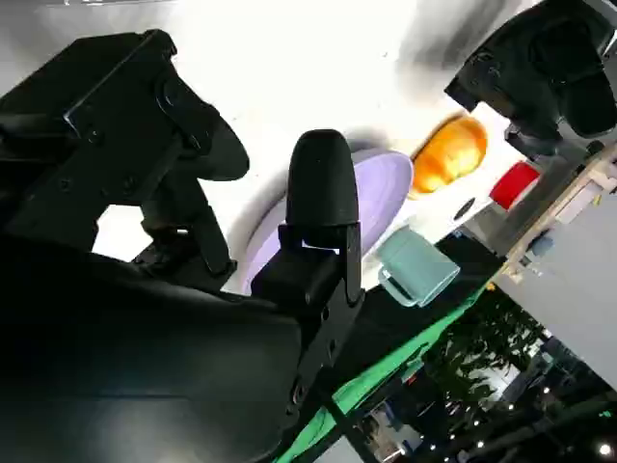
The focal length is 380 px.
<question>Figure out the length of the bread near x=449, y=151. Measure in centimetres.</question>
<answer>9.7cm or so.</answer>
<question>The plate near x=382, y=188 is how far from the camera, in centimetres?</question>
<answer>Depth: 38.0cm.</answer>
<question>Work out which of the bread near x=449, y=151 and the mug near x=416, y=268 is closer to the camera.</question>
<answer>It's the bread.</answer>
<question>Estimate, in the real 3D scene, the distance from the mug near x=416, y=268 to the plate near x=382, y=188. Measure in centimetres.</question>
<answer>Roughly 18.3cm in a straight line.</answer>
